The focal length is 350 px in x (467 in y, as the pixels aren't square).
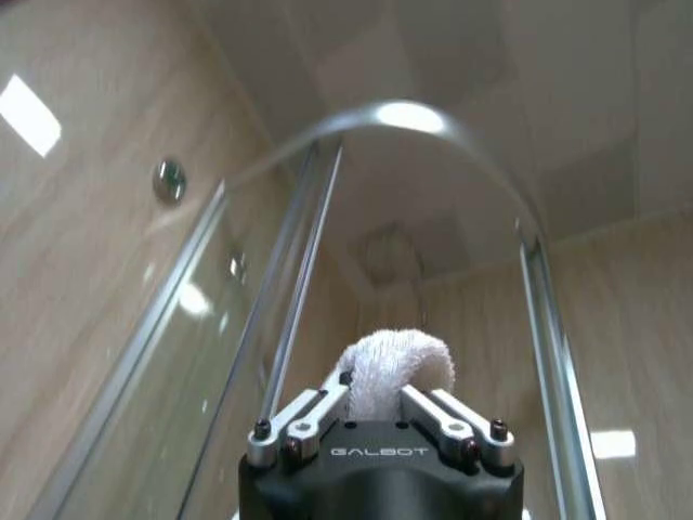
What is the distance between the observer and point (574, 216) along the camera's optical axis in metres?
1.324

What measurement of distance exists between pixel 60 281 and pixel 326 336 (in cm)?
92.9

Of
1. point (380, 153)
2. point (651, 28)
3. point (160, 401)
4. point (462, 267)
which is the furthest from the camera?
point (462, 267)

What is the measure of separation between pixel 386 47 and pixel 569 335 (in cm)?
94.9

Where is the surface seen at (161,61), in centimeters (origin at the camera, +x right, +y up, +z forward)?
(-56.7, 46.3, 105.6)

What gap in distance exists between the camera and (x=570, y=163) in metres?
1.220

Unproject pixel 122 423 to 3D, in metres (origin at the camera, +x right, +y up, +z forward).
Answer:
(-0.481, -0.246, 0.742)

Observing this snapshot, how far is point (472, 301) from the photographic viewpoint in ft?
4.941

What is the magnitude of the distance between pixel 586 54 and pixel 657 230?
57.9 centimetres

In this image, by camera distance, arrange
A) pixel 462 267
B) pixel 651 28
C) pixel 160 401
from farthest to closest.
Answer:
pixel 462 267 > pixel 651 28 > pixel 160 401

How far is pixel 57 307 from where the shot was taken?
0.731 m

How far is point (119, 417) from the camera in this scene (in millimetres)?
747

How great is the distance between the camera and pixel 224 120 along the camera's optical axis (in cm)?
123.0

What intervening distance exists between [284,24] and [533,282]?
0.962 meters

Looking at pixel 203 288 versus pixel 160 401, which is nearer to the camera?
pixel 160 401

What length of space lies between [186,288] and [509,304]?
3.835 feet

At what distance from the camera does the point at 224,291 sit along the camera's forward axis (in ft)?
3.445

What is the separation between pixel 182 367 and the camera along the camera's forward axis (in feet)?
2.848

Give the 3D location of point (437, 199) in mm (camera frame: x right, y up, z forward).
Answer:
(345, 200, 1410)

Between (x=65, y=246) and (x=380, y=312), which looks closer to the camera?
(x=65, y=246)

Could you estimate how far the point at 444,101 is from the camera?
3.895 feet

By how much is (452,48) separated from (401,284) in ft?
2.691

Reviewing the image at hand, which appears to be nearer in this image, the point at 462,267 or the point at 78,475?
the point at 78,475
